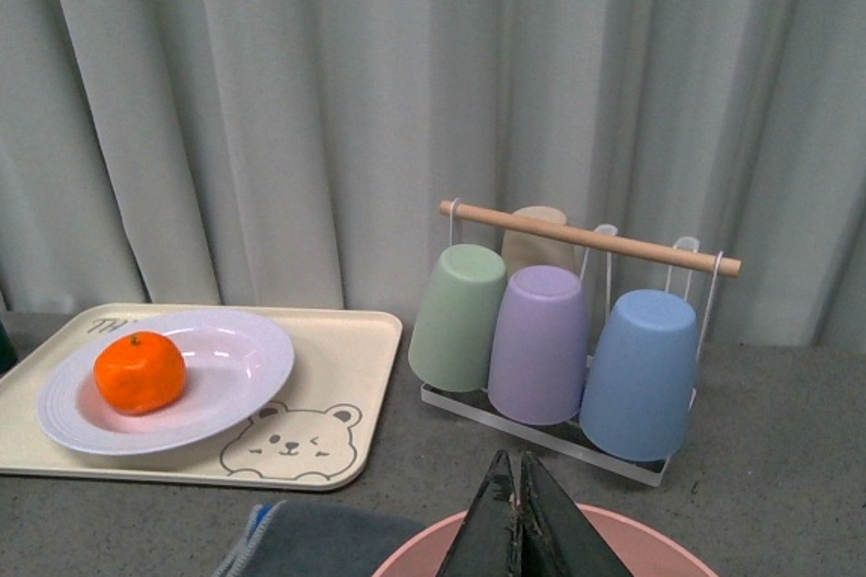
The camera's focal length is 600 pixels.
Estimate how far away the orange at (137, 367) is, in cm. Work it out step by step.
Actual size ≈ 7.3 cm
Endpoints: (125, 336), (155, 409)
Apparent size = √((155 - 125)² + (409 - 336)²) = 79 px
Depth = focal length · actual size / apparent size = 600 · 7.3 / 79 = 55.4 cm
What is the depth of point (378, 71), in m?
0.557
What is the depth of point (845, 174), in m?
0.568
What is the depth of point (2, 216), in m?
0.686
